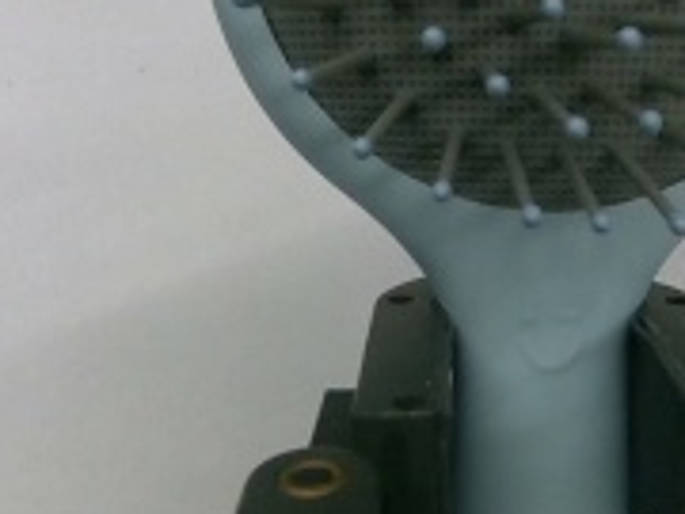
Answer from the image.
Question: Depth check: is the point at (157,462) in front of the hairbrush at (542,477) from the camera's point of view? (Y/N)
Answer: N.

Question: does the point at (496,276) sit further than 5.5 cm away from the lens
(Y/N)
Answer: Y.

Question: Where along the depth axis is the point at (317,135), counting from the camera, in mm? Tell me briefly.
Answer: From where the picture was taken, the point at (317,135) is about 84 mm away.

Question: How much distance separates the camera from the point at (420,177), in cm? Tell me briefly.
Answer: The camera sees the point at (420,177) at a depth of 8.2 cm.

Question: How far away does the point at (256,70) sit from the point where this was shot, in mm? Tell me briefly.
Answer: The estimated depth of the point at (256,70) from the camera is 83 mm.

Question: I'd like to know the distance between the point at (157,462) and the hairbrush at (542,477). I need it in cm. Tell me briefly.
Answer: Measured point to point, the point at (157,462) and the hairbrush at (542,477) are 12.5 cm apart.

